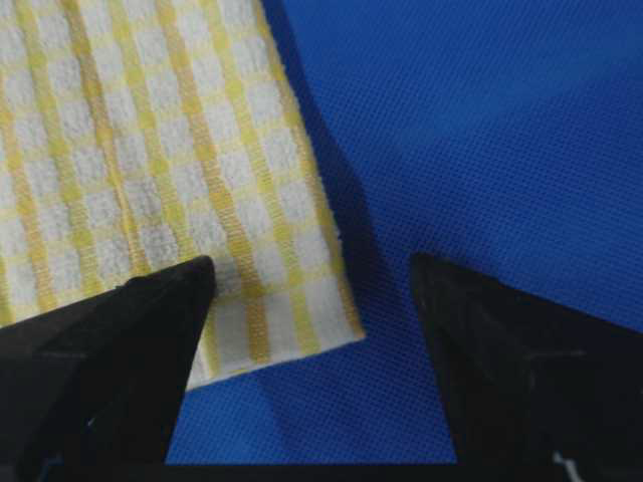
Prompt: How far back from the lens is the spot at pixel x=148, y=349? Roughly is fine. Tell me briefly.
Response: The z-distance from the camera to the spot at pixel x=148, y=349 is 12 centimetres.

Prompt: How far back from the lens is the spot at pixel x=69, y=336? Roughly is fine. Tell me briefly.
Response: The z-distance from the camera to the spot at pixel x=69, y=336 is 10 centimetres.

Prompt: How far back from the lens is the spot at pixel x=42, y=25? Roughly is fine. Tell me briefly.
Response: The z-distance from the camera to the spot at pixel x=42, y=25 is 17 centimetres.

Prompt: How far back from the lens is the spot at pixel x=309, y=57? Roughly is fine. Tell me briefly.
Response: The z-distance from the camera to the spot at pixel x=309, y=57 is 18 centimetres.

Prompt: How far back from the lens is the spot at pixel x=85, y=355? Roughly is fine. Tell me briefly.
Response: The z-distance from the camera to the spot at pixel x=85, y=355 is 9 centimetres.

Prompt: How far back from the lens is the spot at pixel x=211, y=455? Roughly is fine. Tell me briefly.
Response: The z-distance from the camera to the spot at pixel x=211, y=455 is 17 centimetres.

